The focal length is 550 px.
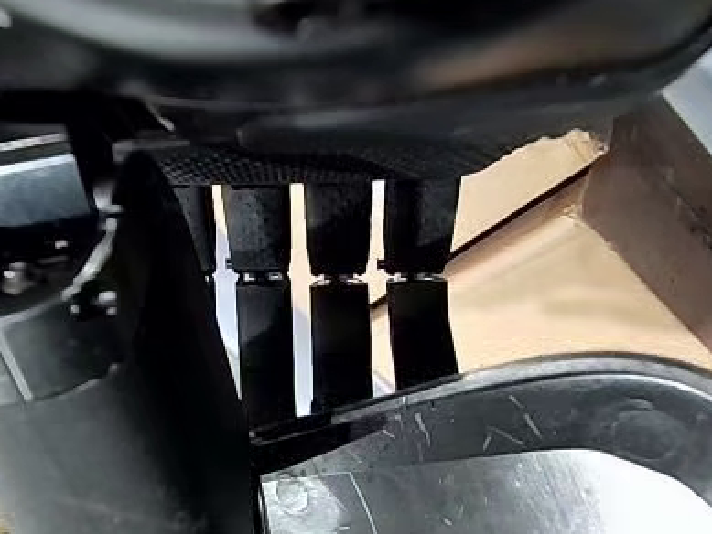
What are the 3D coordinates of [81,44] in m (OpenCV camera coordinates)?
(-0.023, -0.019, 0.046)

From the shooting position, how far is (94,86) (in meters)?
0.051

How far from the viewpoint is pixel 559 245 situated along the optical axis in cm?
40.3

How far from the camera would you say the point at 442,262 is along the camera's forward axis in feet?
0.459

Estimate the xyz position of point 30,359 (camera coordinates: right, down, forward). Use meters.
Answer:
(-0.031, 0.009, 0.049)

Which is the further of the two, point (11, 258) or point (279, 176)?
point (279, 176)

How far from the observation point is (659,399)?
0.087 meters

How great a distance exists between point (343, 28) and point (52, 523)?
6.1 cm

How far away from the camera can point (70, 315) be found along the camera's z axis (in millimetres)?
49

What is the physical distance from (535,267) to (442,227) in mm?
304

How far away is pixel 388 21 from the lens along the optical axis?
47mm

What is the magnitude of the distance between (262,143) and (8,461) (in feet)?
0.148

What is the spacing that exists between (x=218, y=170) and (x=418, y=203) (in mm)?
60

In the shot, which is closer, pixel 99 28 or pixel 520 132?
pixel 99 28

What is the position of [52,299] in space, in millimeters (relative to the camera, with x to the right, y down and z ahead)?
(-28, 3, 48)

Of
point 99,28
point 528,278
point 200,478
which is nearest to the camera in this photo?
point 99,28

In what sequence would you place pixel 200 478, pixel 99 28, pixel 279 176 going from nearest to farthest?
1. pixel 99 28
2. pixel 200 478
3. pixel 279 176

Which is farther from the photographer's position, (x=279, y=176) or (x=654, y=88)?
(x=279, y=176)

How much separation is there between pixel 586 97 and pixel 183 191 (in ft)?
0.266

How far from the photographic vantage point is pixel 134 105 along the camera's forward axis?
60mm

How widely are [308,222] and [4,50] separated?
0.306ft

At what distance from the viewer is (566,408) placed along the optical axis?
8.0cm

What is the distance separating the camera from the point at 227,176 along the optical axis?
0.091 meters
